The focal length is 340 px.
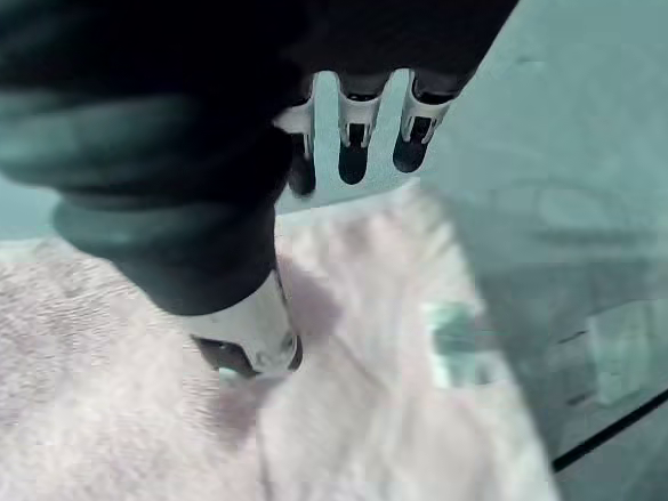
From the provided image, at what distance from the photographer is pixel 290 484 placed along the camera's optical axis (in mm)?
211

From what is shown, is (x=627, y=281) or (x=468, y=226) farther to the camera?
(x=627, y=281)

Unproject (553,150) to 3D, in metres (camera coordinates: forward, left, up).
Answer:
(0.356, -0.220, 0.101)

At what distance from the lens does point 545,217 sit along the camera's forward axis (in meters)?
0.339

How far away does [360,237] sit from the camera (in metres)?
0.256

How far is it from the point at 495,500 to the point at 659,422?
25.1cm

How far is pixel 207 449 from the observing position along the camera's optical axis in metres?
0.195

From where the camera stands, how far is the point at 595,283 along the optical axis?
356 millimetres

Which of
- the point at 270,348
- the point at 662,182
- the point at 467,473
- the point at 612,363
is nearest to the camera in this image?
the point at 270,348

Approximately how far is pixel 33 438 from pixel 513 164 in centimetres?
40.3

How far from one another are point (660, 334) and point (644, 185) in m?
0.172

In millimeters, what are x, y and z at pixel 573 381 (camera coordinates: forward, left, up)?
(328, -224, -123)

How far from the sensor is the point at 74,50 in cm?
3.5

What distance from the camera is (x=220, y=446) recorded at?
19.9 centimetres

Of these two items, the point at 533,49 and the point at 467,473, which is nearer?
the point at 467,473

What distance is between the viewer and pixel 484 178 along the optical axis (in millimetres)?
314

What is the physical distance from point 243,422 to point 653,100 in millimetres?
599
